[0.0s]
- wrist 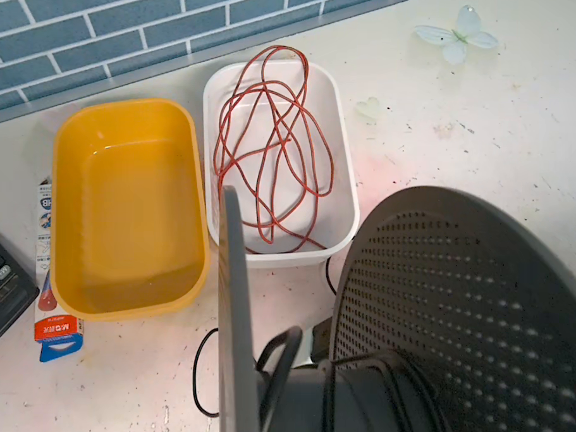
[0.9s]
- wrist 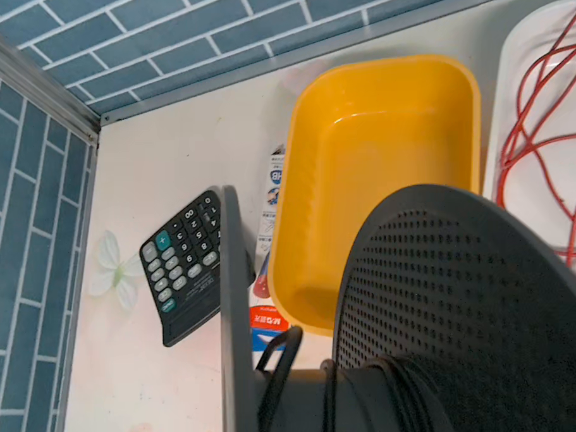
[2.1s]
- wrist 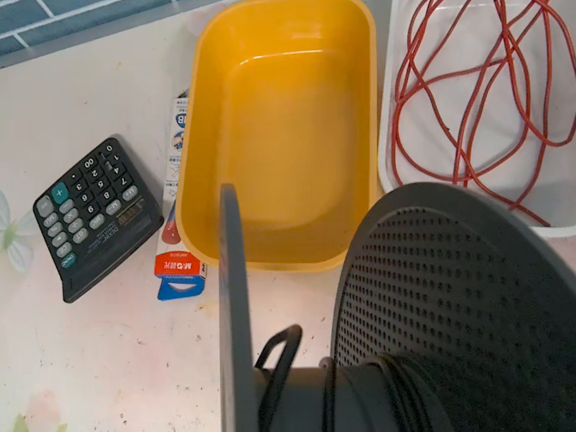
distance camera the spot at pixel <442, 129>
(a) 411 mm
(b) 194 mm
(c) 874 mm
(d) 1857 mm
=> (a) 411 mm
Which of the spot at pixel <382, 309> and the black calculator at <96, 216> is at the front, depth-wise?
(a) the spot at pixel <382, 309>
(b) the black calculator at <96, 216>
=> (a) the spot at pixel <382, 309>
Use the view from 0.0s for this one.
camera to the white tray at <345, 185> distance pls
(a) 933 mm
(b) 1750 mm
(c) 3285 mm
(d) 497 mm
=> (d) 497 mm
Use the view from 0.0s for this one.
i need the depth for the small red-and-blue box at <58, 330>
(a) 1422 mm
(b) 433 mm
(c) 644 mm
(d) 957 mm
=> (b) 433 mm
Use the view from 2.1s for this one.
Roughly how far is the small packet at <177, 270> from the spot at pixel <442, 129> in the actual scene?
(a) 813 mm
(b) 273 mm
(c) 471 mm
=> (b) 273 mm
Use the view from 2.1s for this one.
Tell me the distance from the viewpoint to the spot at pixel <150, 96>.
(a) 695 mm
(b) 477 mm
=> (b) 477 mm
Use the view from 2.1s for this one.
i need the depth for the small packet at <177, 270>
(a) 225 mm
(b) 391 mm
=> (b) 391 mm
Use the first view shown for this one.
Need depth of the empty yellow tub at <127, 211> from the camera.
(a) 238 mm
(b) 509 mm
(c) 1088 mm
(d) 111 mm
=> (b) 509 mm
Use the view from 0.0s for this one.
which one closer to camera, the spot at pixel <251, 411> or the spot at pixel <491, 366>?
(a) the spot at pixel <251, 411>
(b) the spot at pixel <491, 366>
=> (a) the spot at pixel <251, 411>
